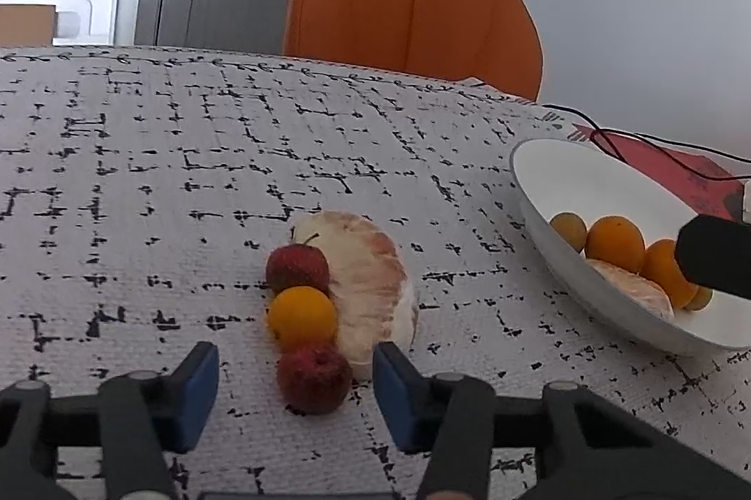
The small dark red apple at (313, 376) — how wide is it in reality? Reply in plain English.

It measures about 2.5 cm.

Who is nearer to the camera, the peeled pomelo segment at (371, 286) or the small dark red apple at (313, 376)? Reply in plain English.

Going with the small dark red apple.

